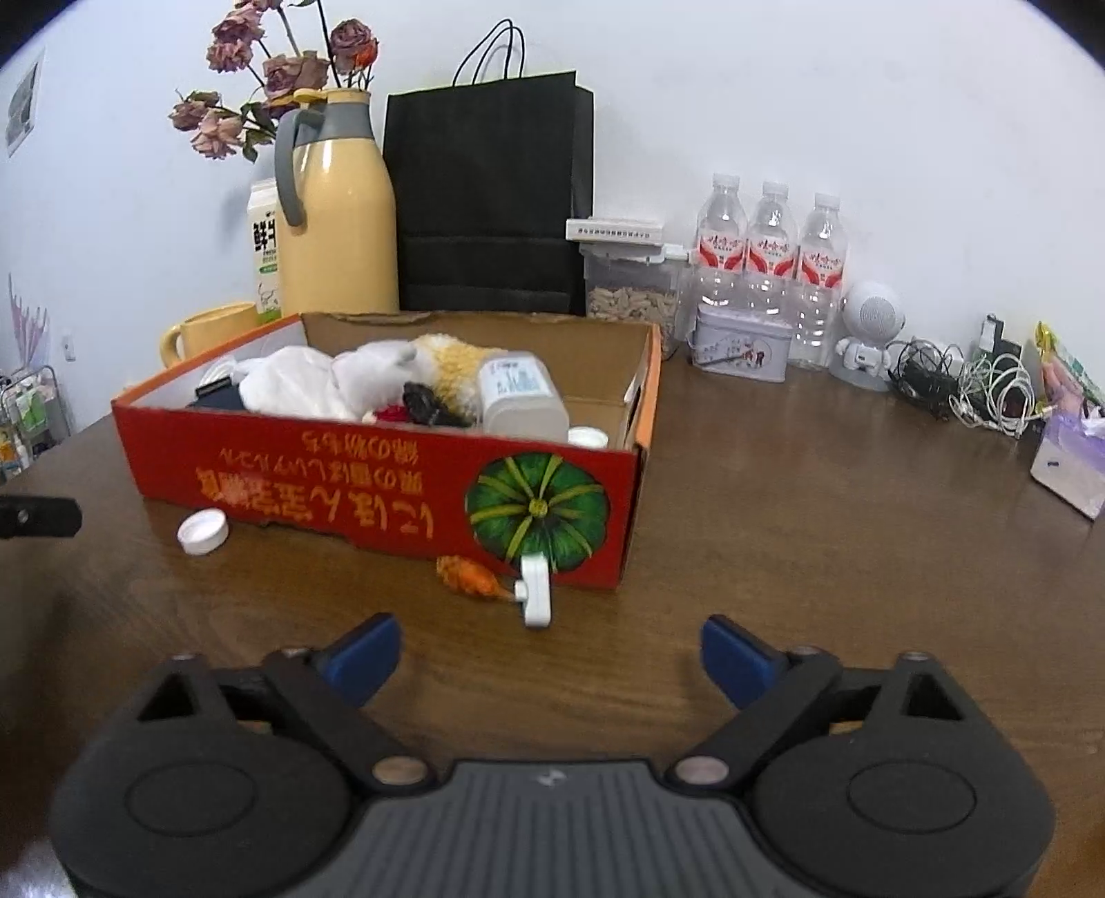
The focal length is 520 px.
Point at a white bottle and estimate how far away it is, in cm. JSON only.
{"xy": [521, 401], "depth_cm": 24.1}
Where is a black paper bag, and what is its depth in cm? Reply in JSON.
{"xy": [490, 199], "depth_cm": 51.3}
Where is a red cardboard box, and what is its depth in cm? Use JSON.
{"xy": [386, 483], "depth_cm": 21.3}
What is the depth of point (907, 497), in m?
0.308
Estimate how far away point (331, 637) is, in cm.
19.1
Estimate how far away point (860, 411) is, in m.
0.459
